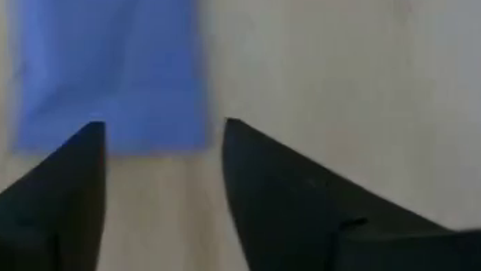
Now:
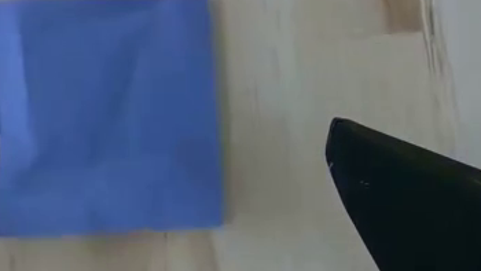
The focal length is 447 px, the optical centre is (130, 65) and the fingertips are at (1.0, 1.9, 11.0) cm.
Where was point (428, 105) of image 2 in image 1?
[390, 44]
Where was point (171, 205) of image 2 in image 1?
[161, 129]
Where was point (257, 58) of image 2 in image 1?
[235, 10]
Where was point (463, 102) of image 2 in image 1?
[425, 40]
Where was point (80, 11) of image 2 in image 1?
out of view
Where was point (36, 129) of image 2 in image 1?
[56, 69]
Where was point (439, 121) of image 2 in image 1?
[400, 57]
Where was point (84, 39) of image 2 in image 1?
out of view
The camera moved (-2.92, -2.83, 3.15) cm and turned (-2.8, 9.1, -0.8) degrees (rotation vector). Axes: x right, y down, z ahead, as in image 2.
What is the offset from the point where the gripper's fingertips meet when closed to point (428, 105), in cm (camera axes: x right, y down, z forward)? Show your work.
In image 1: (390, 44)
Lens distortion: small
Corrected for the turn = (390, 44) rotated by (2.8, -9.1, 0.8) degrees = (303, 27)
Parallax in x = 303 - 428 = -125 px
Pixels from centre = 303 - 130 = 173 px
Depth = (focal length * move right - pixels from centre * move ahead) / parallax = (447 * (-2.92) - 173 * 3.15) / (-125) = (-1305.24 - 544.95) / (-125) = -1850.19 / (-125) = 14.8 cm
Right of the camera = (x - centre x) * depth / focal length = (428 - 130) * 14.8 / 447 = 9.9 cm
Down from the camera = (y - centre y) * depth / focal length = (105 - 65) * 14.8 / 447 = 1.3 cm
Offset = (right, down, depth) - fingertips = (9.9, 1.3, 14.8) - (1.0, 1.9, 11.0) = (8.9, -0.6, 3.8) cm
Would the fingertips close on that exact spot? no
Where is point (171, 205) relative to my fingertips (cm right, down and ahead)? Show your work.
In image 1: (161, 129)
Lens distortion: small
Corrected for the turn = (161, 129) rotated by (2.8, -9.1, 0.8) degrees = (89, 107)
Parallax in y = 107 - 205 = -98 px
Pixels from centre = 107 - 65 = 42 px
Depth = (focal length * move down - pixels from centre * move ahead) / parallax = (447 * (-2.83) - 42 * 3.15) / (-98) = (-1265.01 - 132.3) / (-98) = -1397.31 / (-98) = 14.3 cm
Right of the camera = (x - centre x) * depth / focal length = (171 - 130) * 14.3 / 447 = 1.3 cm
Down from the camera = (y - centre y) * depth / focal length = (205 - 65) * 14.3 / 447 = 4.5 cm
Offset = (right, down, depth) - fingertips = (1.3, 4.5, 14.3) - (1.0, 1.9, 11.0) = (0.3, 2.6, 3.3) cm
Would the fingertips close on that exact spot? no
